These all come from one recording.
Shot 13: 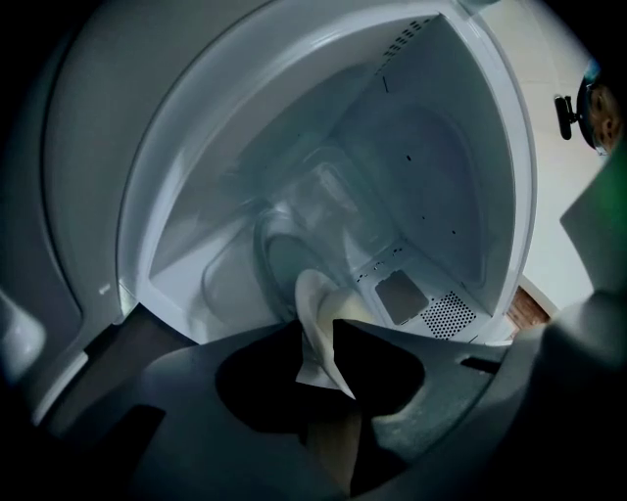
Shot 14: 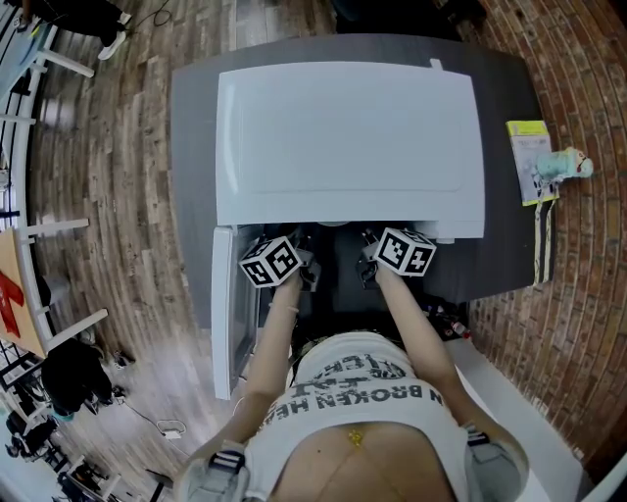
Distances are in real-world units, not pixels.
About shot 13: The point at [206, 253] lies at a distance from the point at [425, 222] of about 285 millimeters.
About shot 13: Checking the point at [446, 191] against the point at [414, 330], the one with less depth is the point at [446, 191].
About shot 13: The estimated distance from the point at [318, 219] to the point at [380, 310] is 226 millimeters.
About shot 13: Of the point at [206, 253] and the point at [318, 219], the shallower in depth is the point at [206, 253].
